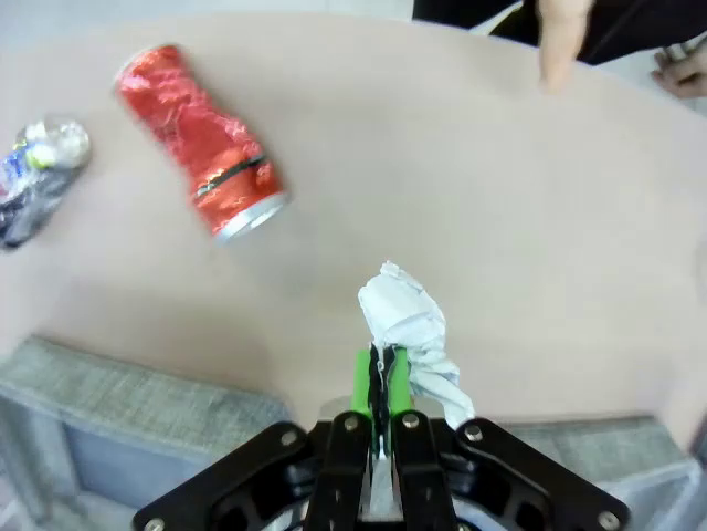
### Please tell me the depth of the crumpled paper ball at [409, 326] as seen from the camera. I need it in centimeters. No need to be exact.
14 centimeters

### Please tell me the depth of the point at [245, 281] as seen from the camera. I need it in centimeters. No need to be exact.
27 centimeters

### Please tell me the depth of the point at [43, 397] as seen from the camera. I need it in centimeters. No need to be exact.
21 centimeters

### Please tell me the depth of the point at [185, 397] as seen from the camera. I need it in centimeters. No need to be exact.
26 centimeters

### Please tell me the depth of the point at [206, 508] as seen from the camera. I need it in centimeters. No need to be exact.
8 centimeters

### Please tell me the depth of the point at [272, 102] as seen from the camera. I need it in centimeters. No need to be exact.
24 centimeters

